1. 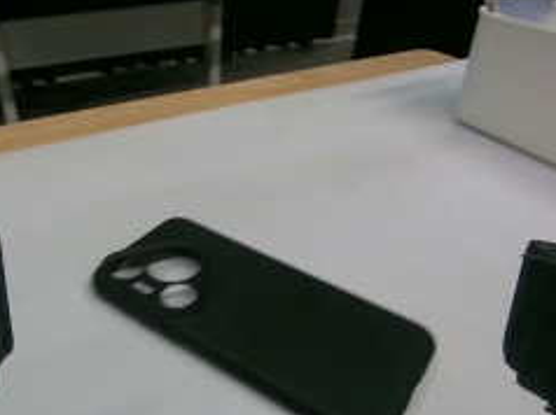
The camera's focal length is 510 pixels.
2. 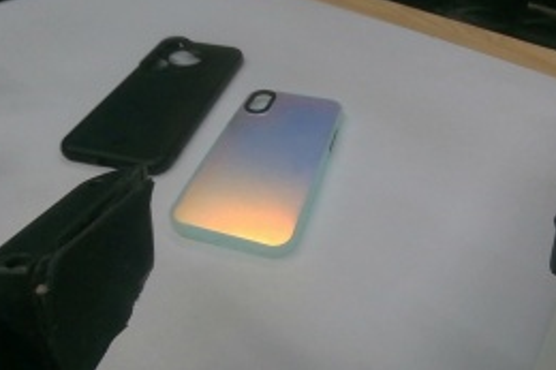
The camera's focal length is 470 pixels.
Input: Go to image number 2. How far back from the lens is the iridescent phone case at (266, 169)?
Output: about 0.292 metres
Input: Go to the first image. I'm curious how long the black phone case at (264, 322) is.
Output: about 0.159 metres
